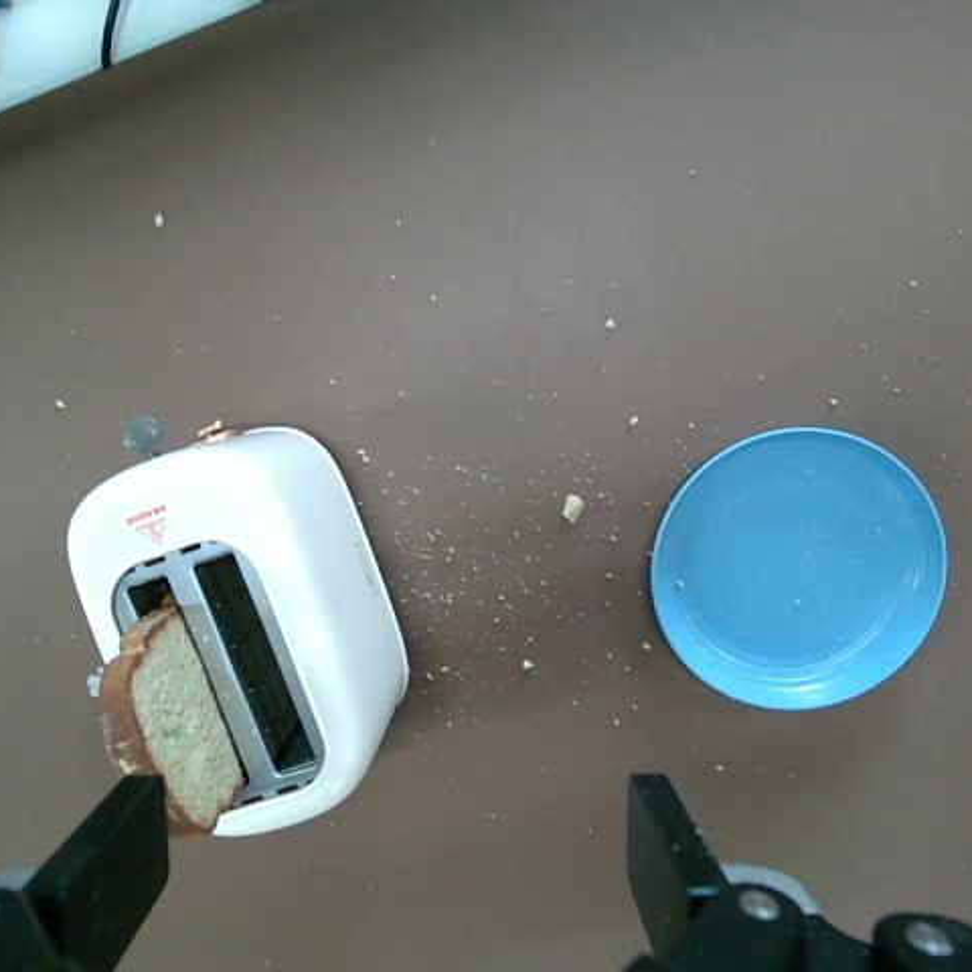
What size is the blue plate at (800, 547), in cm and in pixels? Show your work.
Real span ≈ 19.6 cm
Edge pixels: (653, 568), (946, 568)
Span in the image = 946 − 653 = 293 px
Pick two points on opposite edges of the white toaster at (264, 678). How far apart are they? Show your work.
Real span ≈ 21.6 cm
Edge pixels: (178, 451), (316, 814)
Span in the image = √((316 − 178)² + (814 − 451)²) = 388 px
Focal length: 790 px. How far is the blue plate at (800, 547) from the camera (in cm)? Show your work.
Distance from the camera = focal length × real span ÷ span in the image = 790 × 19.6 ÷ 293 = 52.8 cm
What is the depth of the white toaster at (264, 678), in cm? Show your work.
Distance from the camera = focal length × real span ÷ span in the image = 790 × 21.6 ÷ 388 = 44.0 cm
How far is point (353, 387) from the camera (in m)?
0.566
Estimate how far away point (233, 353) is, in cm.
57.0
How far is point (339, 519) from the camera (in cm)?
51.7
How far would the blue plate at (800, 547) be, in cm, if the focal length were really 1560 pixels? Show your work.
Distance from the camera = focal length × real span ÷ span in the image = 1560 × 19.6 ÷ 293 = 104.4 cm
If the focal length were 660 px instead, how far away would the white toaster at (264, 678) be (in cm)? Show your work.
Distance from the camera = focal length × real span ÷ span in the image = 660 × 21.6 ÷ 388 = 36.7 cm
